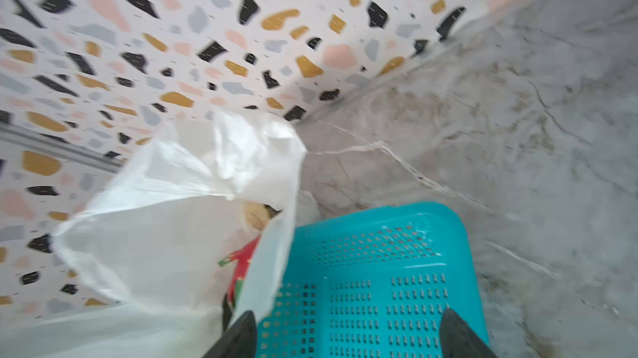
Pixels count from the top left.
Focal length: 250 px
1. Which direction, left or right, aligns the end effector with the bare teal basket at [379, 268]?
Right!
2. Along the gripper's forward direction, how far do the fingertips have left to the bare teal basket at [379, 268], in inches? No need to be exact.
7 inches ahead.
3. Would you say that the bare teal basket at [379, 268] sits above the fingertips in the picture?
Yes.
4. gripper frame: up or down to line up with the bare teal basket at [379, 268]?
It's down in the gripper's frame.
